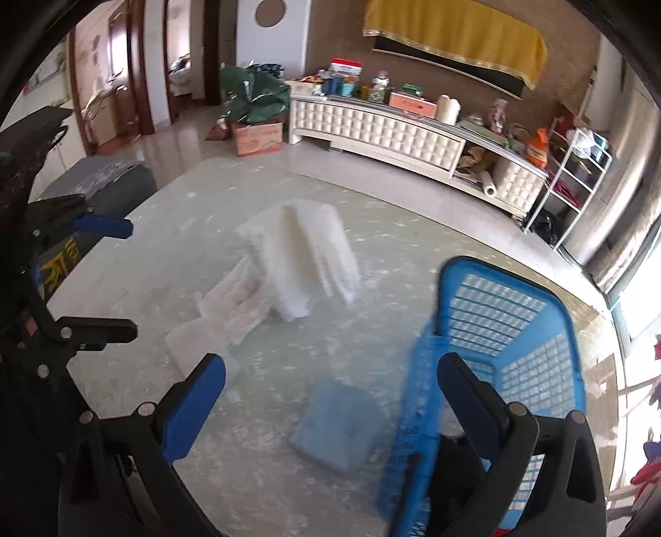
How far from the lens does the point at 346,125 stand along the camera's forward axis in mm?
1389

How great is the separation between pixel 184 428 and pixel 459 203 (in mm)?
1612

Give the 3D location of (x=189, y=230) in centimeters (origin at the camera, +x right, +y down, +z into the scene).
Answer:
(-24.4, -8.9, 37.6)

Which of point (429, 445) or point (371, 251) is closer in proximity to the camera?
point (429, 445)

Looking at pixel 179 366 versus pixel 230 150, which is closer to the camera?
pixel 179 366

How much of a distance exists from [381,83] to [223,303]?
59.35 inches

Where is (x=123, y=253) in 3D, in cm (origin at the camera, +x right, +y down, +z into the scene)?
(-36.6, -5.2, 33.0)

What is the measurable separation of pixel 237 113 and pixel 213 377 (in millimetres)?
1799

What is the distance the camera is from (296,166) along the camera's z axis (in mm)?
1399

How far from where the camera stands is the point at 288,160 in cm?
144.7

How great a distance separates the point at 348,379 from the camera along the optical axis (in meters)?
0.258

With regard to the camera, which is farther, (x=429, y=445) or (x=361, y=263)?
(x=361, y=263)

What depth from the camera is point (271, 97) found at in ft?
4.094

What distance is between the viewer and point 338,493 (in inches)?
7.07

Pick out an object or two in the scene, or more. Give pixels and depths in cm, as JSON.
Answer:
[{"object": "blue cloth", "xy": [337, 430], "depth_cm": 22.2}, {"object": "basket", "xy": [512, 331], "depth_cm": 24.7}]

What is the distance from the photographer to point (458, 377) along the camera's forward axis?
8.5cm

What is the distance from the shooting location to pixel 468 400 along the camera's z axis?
75 millimetres

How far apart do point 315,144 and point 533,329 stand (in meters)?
1.779
